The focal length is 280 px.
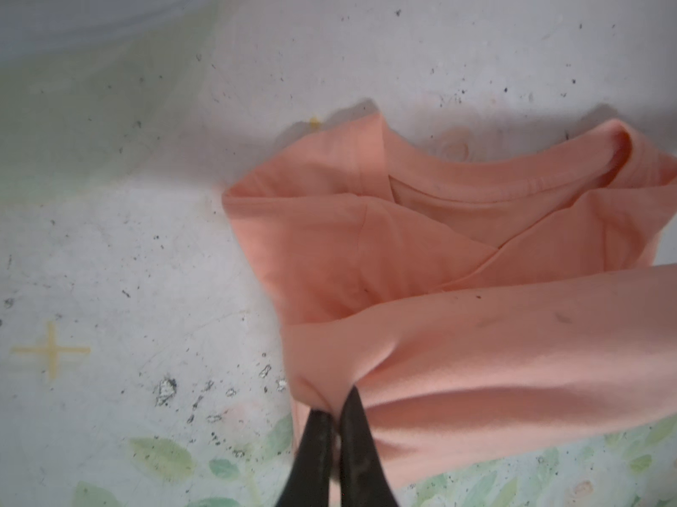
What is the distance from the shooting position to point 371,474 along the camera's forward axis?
62 mm

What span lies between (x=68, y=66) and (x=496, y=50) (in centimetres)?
21.9

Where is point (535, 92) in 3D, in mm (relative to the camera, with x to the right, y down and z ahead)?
(124, -95, 177)

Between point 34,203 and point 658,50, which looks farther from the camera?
point 658,50

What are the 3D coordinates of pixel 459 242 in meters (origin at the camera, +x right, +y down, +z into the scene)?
(0.078, -0.007, 0.183)

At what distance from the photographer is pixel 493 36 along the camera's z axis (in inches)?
6.37

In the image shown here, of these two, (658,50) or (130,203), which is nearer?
(130,203)

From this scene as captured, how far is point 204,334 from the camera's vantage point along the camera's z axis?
168mm

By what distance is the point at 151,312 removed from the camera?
15.7 centimetres

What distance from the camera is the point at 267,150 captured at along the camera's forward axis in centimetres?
14.9

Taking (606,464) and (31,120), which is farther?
(606,464)

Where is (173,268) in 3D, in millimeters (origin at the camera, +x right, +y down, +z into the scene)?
(-89, 7, 154)

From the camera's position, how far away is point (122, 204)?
0.461 feet

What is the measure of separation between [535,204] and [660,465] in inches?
14.91

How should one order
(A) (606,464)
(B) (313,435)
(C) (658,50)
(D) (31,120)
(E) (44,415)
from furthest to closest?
(A) (606,464) → (C) (658,50) → (E) (44,415) → (D) (31,120) → (B) (313,435)

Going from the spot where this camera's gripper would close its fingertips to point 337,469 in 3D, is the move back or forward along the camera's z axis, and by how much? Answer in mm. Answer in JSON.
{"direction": "back", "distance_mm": 24}

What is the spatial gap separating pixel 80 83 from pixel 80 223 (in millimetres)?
60

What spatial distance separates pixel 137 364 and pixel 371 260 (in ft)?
0.474

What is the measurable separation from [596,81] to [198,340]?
29.5cm

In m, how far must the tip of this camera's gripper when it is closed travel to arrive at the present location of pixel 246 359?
0.101

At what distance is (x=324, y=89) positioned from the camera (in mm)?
148

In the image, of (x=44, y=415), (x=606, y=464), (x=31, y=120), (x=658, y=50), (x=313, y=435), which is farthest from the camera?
(x=606, y=464)

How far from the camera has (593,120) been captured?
192 millimetres

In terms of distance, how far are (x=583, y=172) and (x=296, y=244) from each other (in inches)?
7.68

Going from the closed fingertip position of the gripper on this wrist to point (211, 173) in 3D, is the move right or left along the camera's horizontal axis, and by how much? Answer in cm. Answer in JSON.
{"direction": "left", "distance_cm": 6.5}

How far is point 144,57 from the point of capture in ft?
0.419

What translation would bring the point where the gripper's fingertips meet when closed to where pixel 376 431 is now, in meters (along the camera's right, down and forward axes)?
(0.016, 0.018, 0.020)
